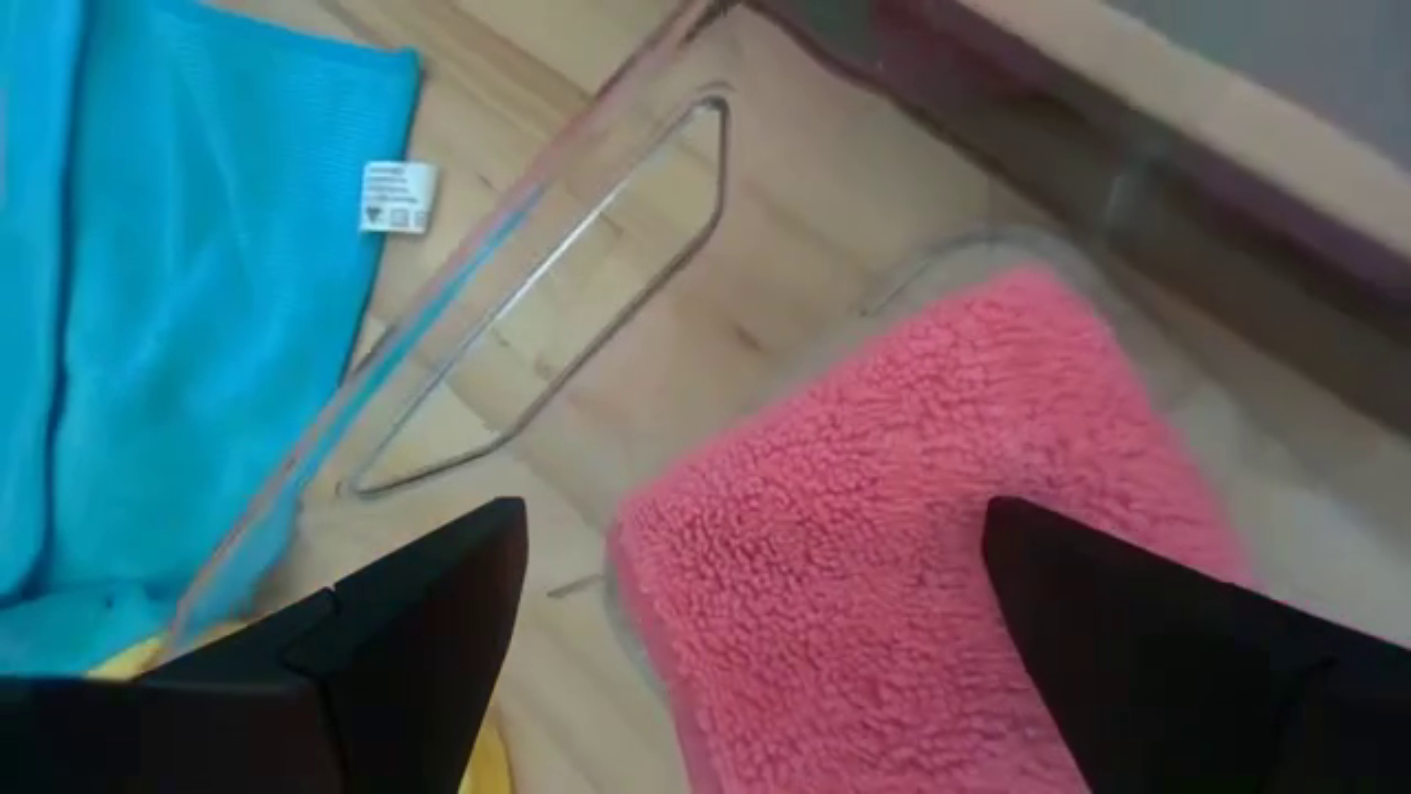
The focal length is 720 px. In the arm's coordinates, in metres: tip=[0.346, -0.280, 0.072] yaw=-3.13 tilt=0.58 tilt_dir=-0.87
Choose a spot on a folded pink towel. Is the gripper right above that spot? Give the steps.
Folded pink towel: at (927, 554)
Spot straight below the gripper: (803, 511)
Gap right in the picture ≈ 0.021 m
Gap up in the picture ≈ -0.007 m
Picture right, in the arm's axes = (cos(yaw), sin(yaw)) = (cos(-3.13), sin(-3.13)) = (-1.000, -0.012)
Picture up, in the arm's axes = (-sin(yaw), cos(yaw)) = (0.012, -1.000)
Move = gap right × picture right + gap up × picture up = 0.021 × (-1.000, -0.012) + (-0.007) × (0.012, -1.000) = (-0.021, 0.007) m
New position = tip + move = (0.346, -0.280) + (-0.021, 0.007) = (0.325, -0.273) m
Distance to move = √((-0.021)² + 0.007²) = 0.022 m
Lined up (within 0.02 m)? 0.022 ≥ 0.02, so no
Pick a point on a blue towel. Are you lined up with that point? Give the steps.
Blue towel: at (155, 290)
Spot straight below the gripper: (803, 511)
Gap right in the picture ≈ -0.237 m
Gap up in the picture ≈ 0.067 m
Picture right, in the arm's axes = (cos(yaw), sin(yaw)) = (cos(-3.13), sin(-3.13)) = (-1.000, -0.012)
Picture up, in the arm's axes = (-sin(yaw), cos(yaw)) = (0.012, -1.000)
Move = gap right × picture right + gap up × picture up = -0.237 × (-1.000, -0.012) + 0.067 × (0.012, -1.000) = (0.238, -0.064) m
New position = tip + move = (0.346, -0.280) + (0.238, -0.064) = (0.584, -0.344) m
Distance to move = √(0.238² + (-0.064)²) = 0.246 m
Lined up (within 0.02 m)? 0.246 ≥ 0.02, so no
